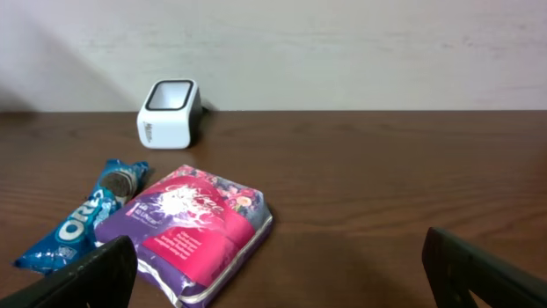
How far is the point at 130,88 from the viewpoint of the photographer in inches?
23.81

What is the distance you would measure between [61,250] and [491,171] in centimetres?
53.3

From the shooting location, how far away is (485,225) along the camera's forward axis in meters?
0.315

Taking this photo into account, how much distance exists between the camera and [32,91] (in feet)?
2.049

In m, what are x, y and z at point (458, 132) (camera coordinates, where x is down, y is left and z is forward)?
(-0.038, -0.329, 0.503)

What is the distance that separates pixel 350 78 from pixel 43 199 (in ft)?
1.773

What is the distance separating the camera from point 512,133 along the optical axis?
0.497 m

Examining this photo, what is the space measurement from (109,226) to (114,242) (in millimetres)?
215

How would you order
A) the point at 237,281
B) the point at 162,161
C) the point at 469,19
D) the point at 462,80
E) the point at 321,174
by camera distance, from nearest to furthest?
the point at 237,281
the point at 321,174
the point at 162,161
the point at 469,19
the point at 462,80

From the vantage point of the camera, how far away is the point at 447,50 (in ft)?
1.729

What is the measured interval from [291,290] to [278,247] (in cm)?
5.0

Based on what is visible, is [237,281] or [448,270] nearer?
[448,270]

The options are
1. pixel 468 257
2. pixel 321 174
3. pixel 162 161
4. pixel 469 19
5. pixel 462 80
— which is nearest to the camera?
pixel 468 257

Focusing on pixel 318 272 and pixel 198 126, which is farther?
pixel 198 126

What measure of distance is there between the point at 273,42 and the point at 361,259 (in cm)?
41.4

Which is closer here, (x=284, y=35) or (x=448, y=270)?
(x=448, y=270)

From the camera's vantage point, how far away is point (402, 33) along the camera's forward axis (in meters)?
0.515

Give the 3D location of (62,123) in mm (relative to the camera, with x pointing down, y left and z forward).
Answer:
(-63, 440, 590)

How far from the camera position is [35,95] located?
0.629m

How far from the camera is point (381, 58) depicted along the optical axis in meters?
0.541

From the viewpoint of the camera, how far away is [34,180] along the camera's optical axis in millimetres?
420

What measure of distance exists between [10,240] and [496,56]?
2.612 ft

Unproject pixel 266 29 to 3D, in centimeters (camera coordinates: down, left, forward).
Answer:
(-23.1, 1.4, 52.7)
